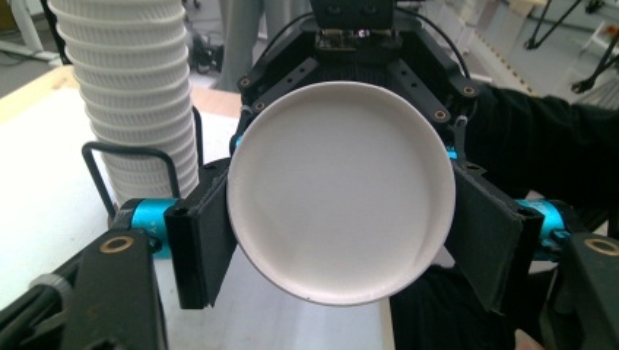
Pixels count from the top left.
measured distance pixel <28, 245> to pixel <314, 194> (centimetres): 35.5
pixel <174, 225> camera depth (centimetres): 7.2
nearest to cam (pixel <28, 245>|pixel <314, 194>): pixel <314, 194>
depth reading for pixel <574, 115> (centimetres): 33.9
